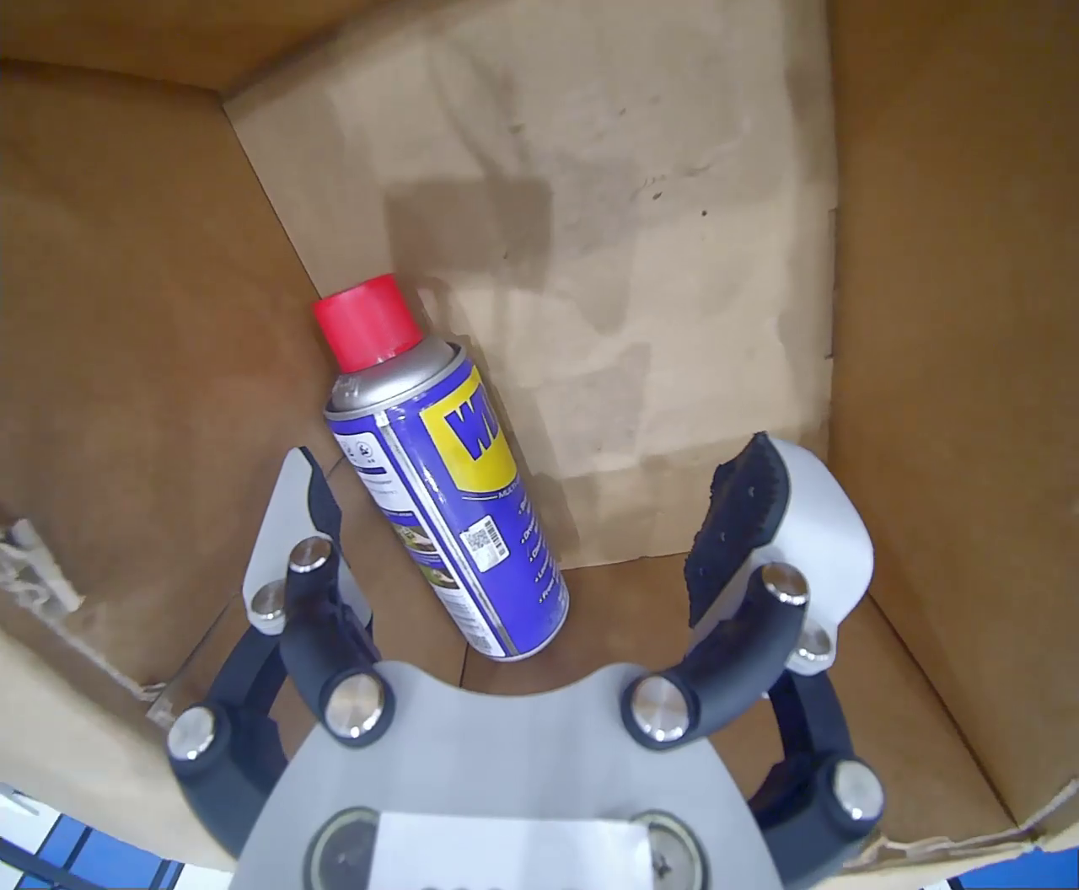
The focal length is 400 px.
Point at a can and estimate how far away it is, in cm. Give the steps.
Location: (445, 499)
Edges: (378, 505), (503, 434)
Size in pixels = sqrt((503 - 378)^2 + (505 - 434)^2) = 144 px
Real size: about 5.9 cm
Depth = focal length * real size / size in pixels = 400 * 5.9 / 144 = 16.4 cm
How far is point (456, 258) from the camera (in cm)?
17.1
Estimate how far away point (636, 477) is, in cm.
22.4
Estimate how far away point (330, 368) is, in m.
0.178
